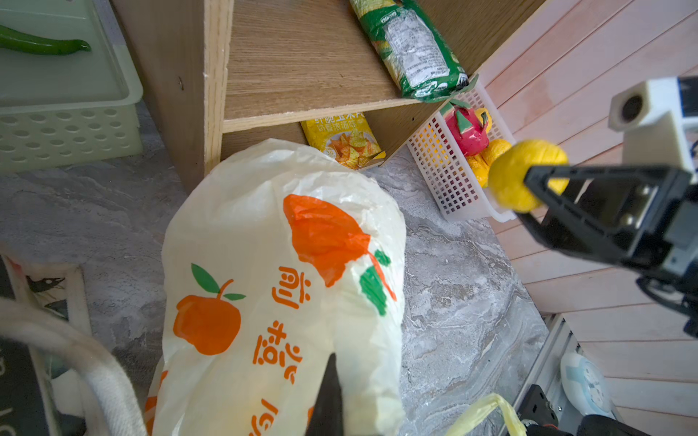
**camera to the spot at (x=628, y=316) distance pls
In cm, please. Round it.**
50cm.

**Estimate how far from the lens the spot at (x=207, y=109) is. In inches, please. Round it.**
About 5in from the camera.

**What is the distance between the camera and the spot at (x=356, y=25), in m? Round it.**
Roughly 0.26m from the viewpoint.

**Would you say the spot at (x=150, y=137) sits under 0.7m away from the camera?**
Yes

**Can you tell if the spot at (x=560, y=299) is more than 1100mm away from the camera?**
No

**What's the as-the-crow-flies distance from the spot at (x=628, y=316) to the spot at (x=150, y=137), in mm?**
roughly 887mm

